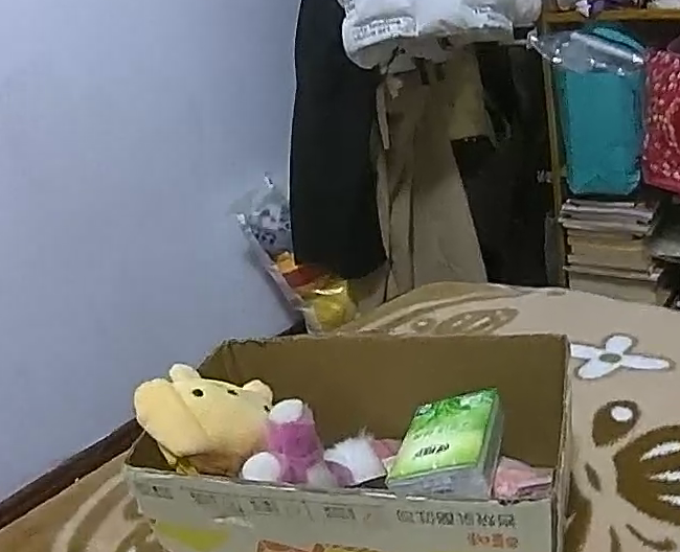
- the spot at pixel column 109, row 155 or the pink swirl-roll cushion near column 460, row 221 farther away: no pink swirl-roll cushion in view
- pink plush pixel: column 294, row 451
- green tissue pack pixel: column 451, row 440
